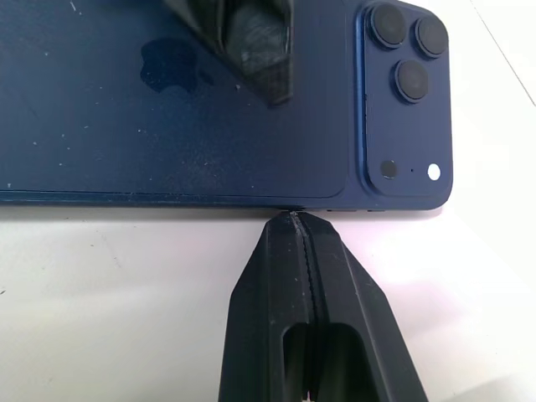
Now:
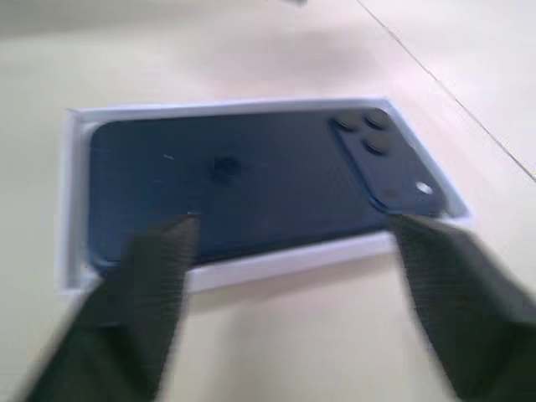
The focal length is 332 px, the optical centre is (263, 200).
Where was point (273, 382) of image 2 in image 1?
out of view
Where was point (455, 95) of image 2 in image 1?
out of view
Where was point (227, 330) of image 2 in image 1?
out of view
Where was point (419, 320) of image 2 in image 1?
on the gripper
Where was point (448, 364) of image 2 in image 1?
on the gripper
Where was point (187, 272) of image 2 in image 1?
on the gripper
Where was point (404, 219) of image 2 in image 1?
on the gripper
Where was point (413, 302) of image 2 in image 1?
on the gripper
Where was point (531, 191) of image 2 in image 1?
out of view
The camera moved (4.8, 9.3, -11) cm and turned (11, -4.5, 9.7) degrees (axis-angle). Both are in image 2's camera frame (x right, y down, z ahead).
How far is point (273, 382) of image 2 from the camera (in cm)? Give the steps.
In image 1: out of view, so can't triangulate
Estimated depth ≈ 11.2 cm
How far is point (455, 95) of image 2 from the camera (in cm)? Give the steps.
In image 1: out of view, so can't triangulate
Estimated depth ≈ 27.0 cm
